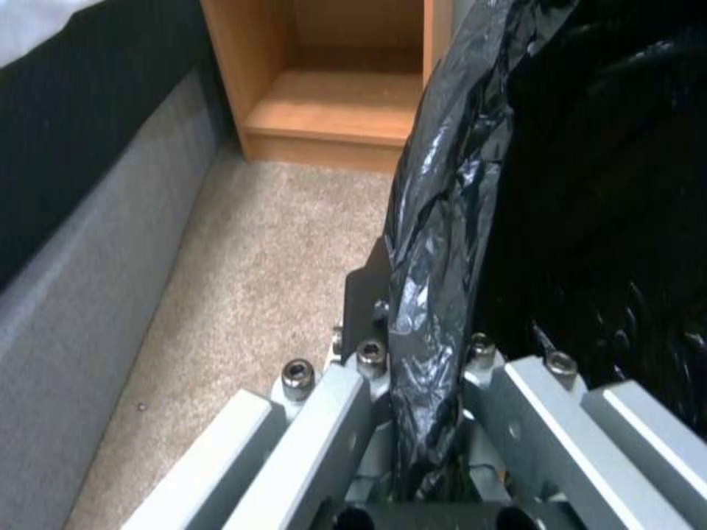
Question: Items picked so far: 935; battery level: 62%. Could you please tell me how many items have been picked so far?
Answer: So far, 935 items have been picked.

Question: how far is it the crinkly black bag at (441, 242) to the spot at (178, 340)
In mm, please. Tell me briefly.
Answer: Best guess: 522mm.

Question: What's the range from the camera to the crinkly black bag at (441, 242) in mm? Tell me briefly.
Answer: 99mm.

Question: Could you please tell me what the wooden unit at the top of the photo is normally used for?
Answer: Storing or displaying things.

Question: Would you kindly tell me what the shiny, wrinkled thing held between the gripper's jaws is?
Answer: It is a plastic bag.

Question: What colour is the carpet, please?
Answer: The carpet is beige.

Question: What's the camera depth reading for the spot at (43, 477) in mm? Tell me briefly.
Answer: It's about 372mm away.

